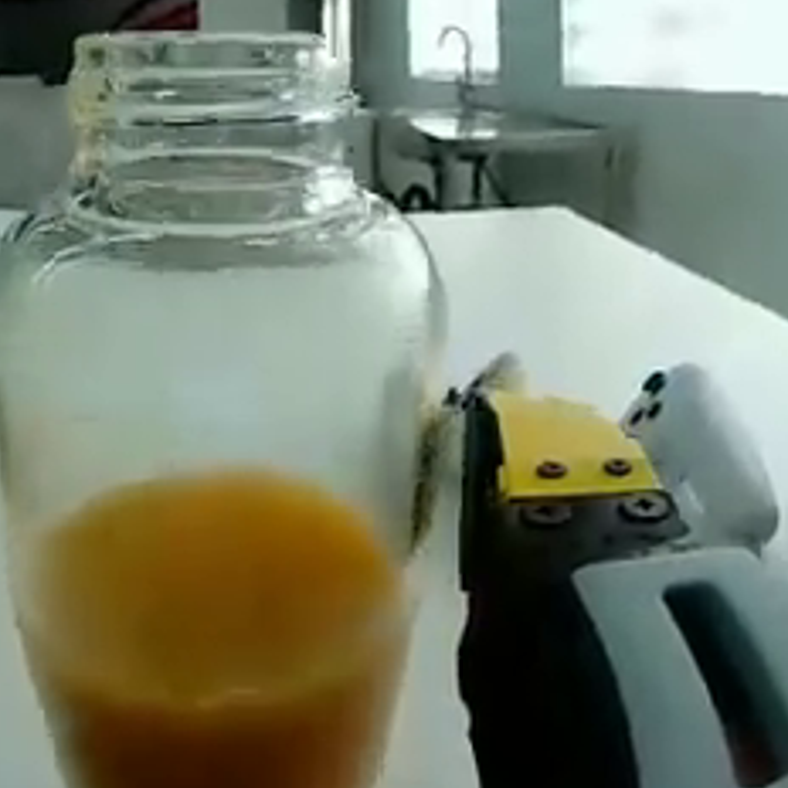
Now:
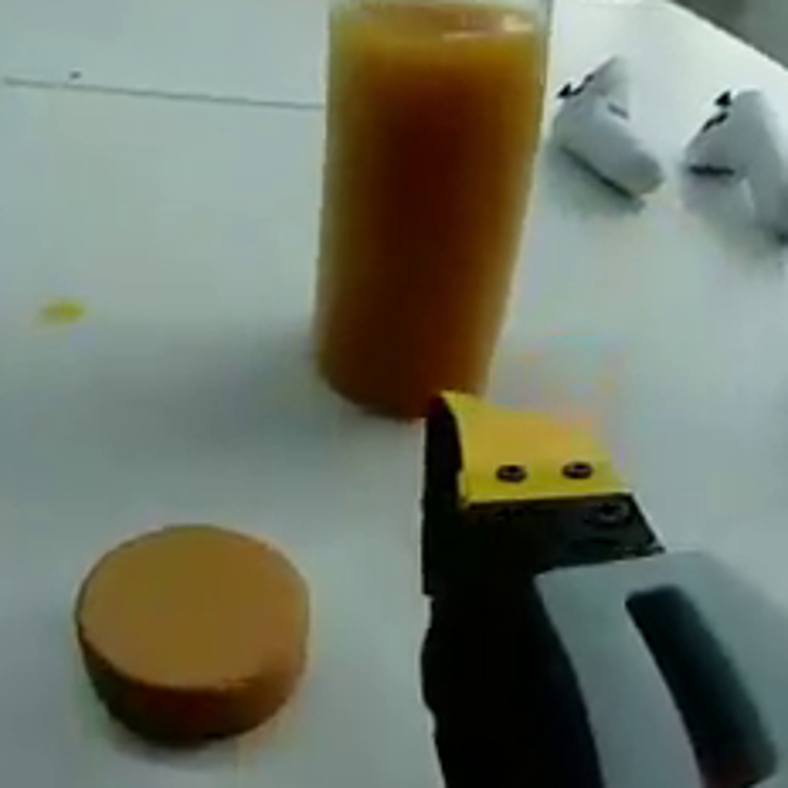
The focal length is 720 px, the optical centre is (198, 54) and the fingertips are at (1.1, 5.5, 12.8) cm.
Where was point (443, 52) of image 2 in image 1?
[209, 719]
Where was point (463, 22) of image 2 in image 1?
[245, 619]
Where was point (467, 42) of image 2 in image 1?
[245, 703]
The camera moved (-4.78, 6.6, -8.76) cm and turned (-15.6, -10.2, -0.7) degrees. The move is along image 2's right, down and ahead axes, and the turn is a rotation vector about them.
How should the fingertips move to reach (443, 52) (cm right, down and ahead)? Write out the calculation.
Match in image 1: (209, 719)
Lens distortion: too large to triangulate
Depth by eye ≈ 17.4 cm
Right of the camera ≈ 6.2 cm
Down from the camera ≈ -0.1 cm
From the fingertips = (right, down, depth) − fingertips = (6.2, -0.1, 17.4) − (1.1, 5.5, 12.8) = (5.1, -5.6, 4.6) cm
Is that point where the fingertips would close? no
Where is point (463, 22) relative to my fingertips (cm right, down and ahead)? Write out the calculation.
Match in image 1: (245, 619)
Lens distortion: too large to triangulate
Depth by eye ≈ 17.4 cm
Right of the camera ≈ 6.7 cm
Down from the camera ≈ -0.8 cm
From the fingertips = (right, down, depth) − fingertips = (6.7, -0.8, 17.4) − (1.1, 5.5, 12.8) = (5.6, -6.3, 4.6) cm
Is that point where the fingertips would close? no
